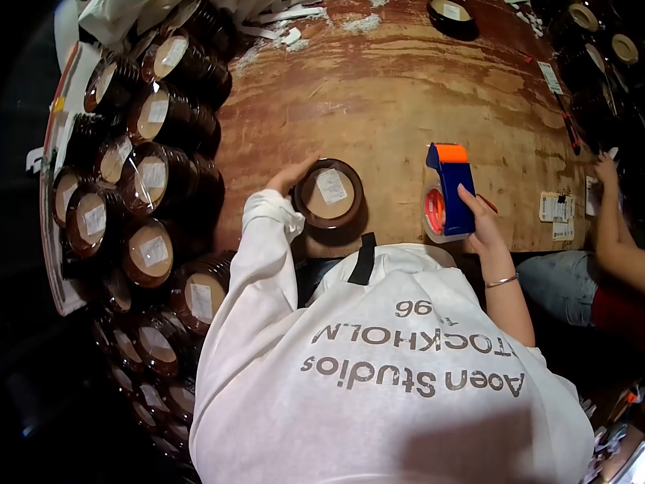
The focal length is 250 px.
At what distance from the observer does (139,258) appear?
42.8cm

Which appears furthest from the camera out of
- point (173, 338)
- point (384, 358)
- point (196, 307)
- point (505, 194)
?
point (505, 194)

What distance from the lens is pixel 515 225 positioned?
515 mm

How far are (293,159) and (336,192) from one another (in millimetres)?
153

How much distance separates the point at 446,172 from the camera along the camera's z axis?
12.96 inches

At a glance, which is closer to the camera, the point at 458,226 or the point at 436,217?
the point at 458,226

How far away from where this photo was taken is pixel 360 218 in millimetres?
547

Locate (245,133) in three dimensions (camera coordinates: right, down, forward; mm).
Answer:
(-209, -285, 591)

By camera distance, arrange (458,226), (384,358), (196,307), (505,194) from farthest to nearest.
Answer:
(505,194), (196,307), (458,226), (384,358)

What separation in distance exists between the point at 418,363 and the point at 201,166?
54.0cm

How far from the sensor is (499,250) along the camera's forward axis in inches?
11.98

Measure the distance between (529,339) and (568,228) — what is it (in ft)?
1.698

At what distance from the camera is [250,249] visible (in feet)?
1.070

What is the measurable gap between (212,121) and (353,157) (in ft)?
1.229

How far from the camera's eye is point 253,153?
594 mm

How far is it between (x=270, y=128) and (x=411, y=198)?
15.47 inches

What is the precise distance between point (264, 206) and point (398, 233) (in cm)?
33.4

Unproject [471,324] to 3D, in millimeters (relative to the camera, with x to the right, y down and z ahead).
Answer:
(158, 90, 221)

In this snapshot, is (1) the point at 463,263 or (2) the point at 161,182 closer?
(2) the point at 161,182

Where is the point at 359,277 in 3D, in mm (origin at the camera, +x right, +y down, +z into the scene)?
(62, 60, 413)

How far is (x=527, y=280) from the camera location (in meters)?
0.575

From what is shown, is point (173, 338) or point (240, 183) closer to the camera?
point (173, 338)

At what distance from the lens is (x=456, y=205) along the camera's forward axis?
0.327m
